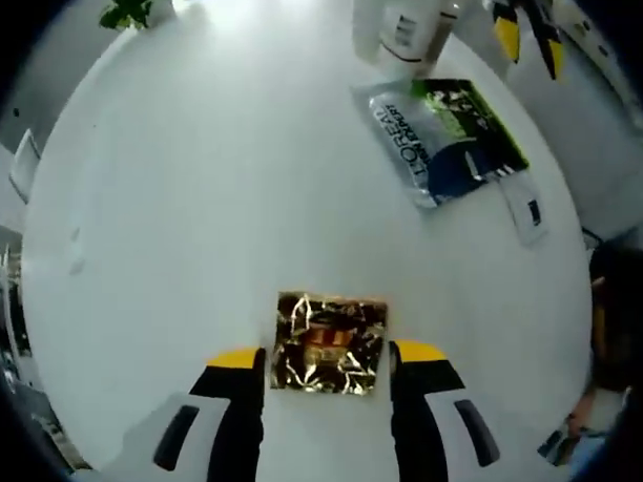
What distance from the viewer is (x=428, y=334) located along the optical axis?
4.69 inches

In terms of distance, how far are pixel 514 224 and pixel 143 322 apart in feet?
1.002

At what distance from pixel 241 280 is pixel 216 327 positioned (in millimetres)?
35

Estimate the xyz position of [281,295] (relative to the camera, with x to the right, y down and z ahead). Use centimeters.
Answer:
(-2.4, 3.2, 12.6)

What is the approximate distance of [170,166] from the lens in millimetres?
146

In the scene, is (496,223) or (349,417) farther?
(496,223)

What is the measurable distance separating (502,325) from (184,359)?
23.3cm

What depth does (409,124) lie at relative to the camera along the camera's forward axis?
0.475ft

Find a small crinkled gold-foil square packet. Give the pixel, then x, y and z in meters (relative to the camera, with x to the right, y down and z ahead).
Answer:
[330, 342], at (0.005, 0.058, 0.118)

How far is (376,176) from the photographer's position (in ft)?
0.457

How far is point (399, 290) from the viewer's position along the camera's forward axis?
0.411 ft

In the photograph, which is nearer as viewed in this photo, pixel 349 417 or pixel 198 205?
pixel 349 417

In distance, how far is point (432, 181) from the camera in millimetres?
136

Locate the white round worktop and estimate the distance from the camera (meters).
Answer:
(193, 202), 0.139 meters

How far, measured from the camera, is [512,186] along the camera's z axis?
0.453 feet

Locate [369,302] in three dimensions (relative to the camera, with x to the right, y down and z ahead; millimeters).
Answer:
(28, 36, 123)

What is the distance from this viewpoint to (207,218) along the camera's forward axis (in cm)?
13.6

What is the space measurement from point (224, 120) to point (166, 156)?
0.198ft
